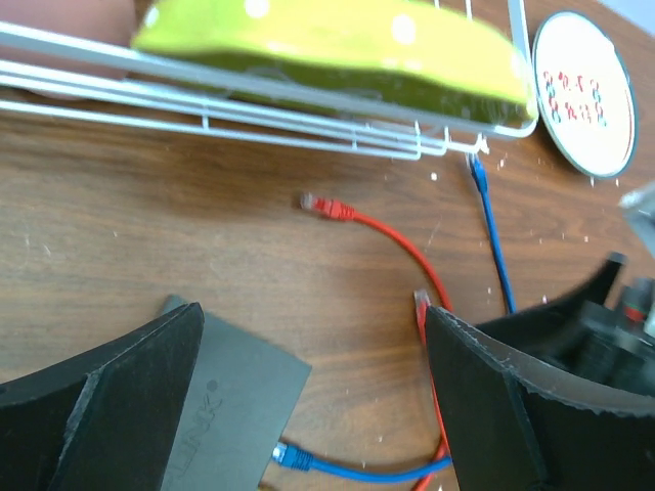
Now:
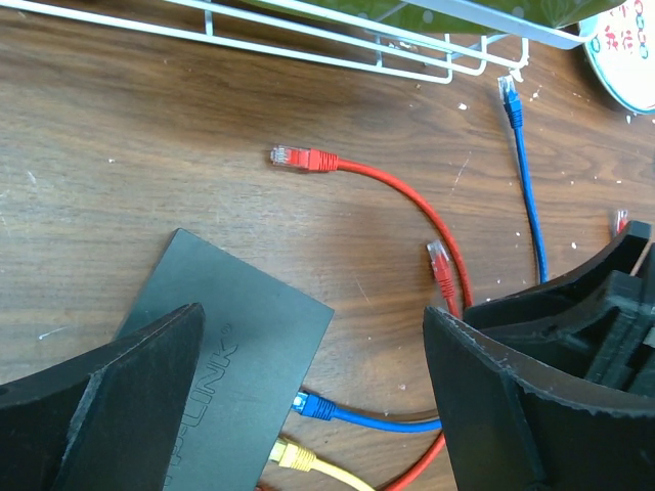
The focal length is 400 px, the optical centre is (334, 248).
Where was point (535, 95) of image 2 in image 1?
[501, 163]
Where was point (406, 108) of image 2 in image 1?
[382, 181]
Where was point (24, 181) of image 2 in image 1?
[40, 254]
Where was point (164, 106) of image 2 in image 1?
[164, 186]
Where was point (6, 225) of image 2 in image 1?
[22, 293]
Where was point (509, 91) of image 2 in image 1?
[474, 162]
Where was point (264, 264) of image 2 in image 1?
[249, 323]
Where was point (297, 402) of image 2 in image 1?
[276, 453]
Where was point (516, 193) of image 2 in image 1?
[486, 253]
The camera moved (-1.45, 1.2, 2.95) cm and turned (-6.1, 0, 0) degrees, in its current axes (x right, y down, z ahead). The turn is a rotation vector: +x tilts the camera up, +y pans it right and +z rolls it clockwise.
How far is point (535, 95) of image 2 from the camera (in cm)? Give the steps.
Match in image 1: (501, 163)
Lens distortion: small
With the camera's turn undone = (501, 163) rotated by (6.1, 0, 0) degrees = (506, 117)
Parallax in x = 506 - 535 = -29 px
Pixels from centre = 506 - 334 = 172 px
Depth = (focal length * move right - pixels from centre * move ahead) / parallax = (400 * (-1.45) - 172 * 2.95) / (-29) = (-580 - 507.4) / (-29) = -1087.4 / (-29) = 37.5 cm
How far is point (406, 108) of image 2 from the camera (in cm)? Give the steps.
Match in image 1: (382, 181)
Lens distortion: small
With the camera's turn undone = (382, 181) rotated by (6.1, 0, 0) degrees = (383, 136)
Parallax in y = 136 - 108 = 28 px
Pixels from centre = 136 - 248 = -112 px
Depth = (focal length * move down - pixels from centre * move ahead) / parallax = (400 * 1.2 - (-112) * 2.95) / 28 = (480 - (-330.4)) / 28 = 810.4 / 28 = 28.9 cm
